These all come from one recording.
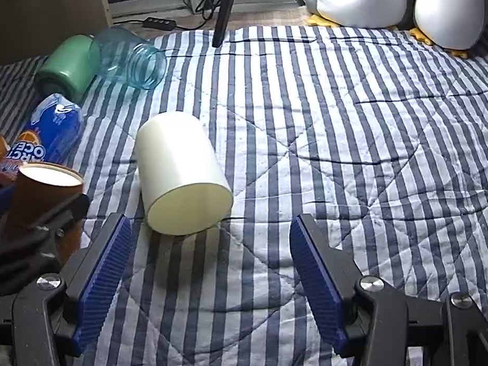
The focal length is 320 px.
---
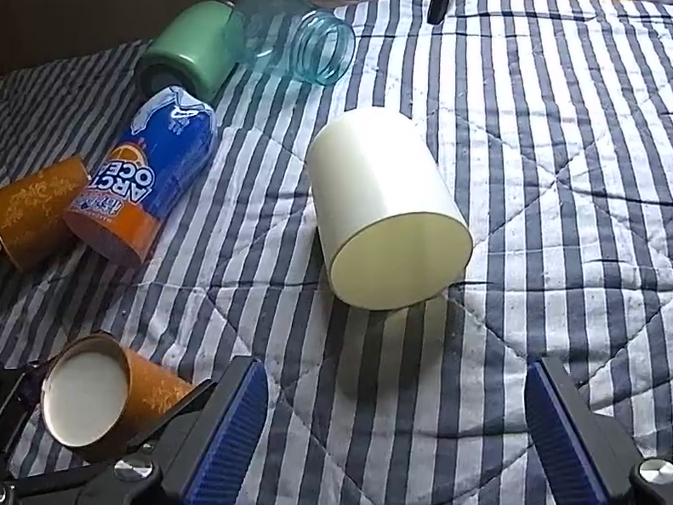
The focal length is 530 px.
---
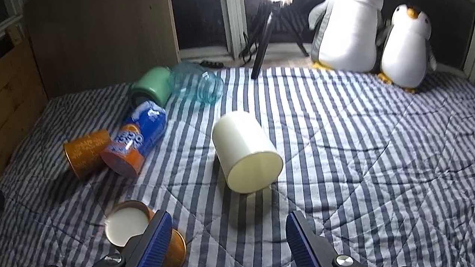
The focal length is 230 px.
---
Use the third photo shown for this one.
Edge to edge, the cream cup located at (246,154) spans 7.1 cm.
